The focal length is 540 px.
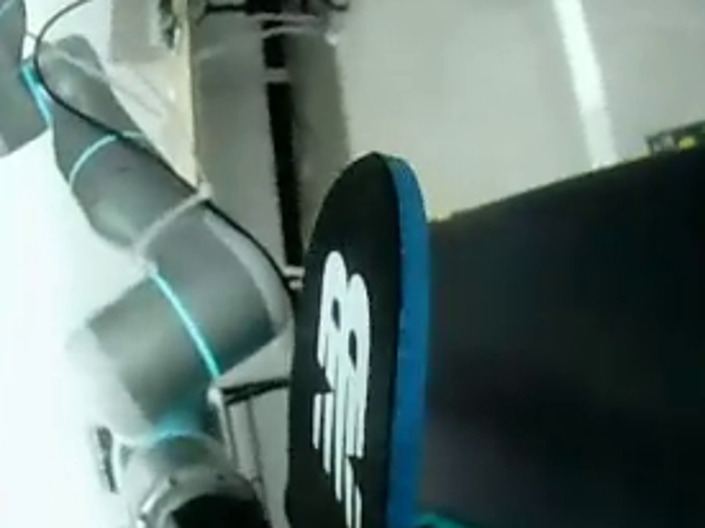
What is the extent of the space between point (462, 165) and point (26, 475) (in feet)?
8.979

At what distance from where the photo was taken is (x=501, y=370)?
537 millimetres

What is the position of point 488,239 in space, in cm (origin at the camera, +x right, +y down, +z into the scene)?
(13.9, -2.8, 54.9)

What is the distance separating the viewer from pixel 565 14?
1336 mm

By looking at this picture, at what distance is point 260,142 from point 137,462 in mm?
3132

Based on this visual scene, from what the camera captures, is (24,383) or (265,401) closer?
(24,383)

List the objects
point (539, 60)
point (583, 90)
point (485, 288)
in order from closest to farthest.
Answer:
1. point (485, 288)
2. point (583, 90)
3. point (539, 60)

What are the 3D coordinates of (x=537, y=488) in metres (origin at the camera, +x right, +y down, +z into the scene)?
(0.185, 0.218, 0.483)

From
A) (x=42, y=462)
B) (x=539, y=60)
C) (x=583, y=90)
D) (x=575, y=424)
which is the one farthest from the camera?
(x=42, y=462)

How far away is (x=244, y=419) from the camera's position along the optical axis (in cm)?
303.0

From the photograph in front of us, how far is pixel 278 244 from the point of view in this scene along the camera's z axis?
3291 millimetres

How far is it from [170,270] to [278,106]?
10.482 ft

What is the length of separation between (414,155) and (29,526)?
9.314 ft

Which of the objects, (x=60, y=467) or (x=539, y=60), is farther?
(x=60, y=467)

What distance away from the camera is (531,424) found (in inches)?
19.34

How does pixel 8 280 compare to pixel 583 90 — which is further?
pixel 8 280

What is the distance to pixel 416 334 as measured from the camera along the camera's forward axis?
0.316 feet

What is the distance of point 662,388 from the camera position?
35.3cm

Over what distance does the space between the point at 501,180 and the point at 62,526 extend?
2868 millimetres

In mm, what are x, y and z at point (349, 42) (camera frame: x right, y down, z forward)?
(-22, -1118, 2555)

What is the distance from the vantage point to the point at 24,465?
2488 mm

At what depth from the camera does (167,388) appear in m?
0.353

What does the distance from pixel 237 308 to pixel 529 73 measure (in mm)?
1434
